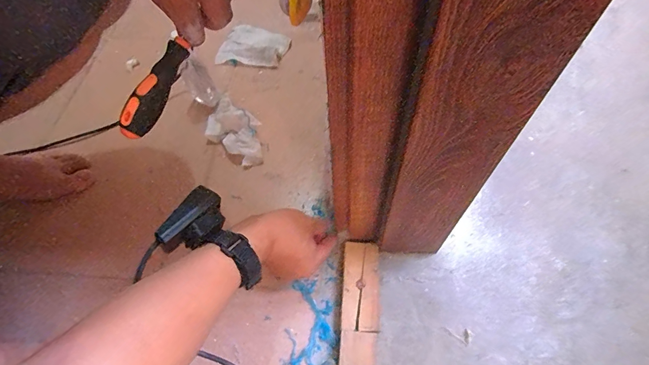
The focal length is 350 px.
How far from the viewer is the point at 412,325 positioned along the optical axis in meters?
0.430

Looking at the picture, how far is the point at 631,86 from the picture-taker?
0.614 meters

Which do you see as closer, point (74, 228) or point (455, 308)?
point (455, 308)

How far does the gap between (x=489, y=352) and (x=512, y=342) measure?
0.033 m

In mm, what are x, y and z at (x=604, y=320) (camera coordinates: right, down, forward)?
(342, 169, 425)

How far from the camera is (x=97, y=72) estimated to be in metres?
0.659

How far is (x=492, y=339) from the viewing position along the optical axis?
0.418 metres

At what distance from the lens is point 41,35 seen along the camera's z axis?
1.171 feet

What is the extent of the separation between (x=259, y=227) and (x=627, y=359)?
45.0 cm

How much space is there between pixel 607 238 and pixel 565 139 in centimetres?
16.6

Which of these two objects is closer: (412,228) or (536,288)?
(412,228)

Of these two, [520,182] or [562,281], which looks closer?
[562,281]

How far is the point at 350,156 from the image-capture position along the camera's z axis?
303mm

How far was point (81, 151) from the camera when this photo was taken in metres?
0.569

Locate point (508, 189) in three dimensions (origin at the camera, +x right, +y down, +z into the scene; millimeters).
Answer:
(272, 11, 514)

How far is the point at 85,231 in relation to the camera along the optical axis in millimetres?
511

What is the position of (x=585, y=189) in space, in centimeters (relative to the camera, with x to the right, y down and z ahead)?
(38.5, 1.0, 51.3)

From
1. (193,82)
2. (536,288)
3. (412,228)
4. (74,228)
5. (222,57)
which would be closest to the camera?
(412,228)

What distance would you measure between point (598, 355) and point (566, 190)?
0.724 feet

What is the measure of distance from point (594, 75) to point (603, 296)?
39.8cm

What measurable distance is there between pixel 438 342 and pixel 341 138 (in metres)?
0.290

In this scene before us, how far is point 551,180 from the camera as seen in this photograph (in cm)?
52.2

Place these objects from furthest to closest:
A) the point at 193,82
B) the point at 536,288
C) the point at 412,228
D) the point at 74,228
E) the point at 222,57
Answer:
the point at 222,57, the point at 193,82, the point at 74,228, the point at 536,288, the point at 412,228
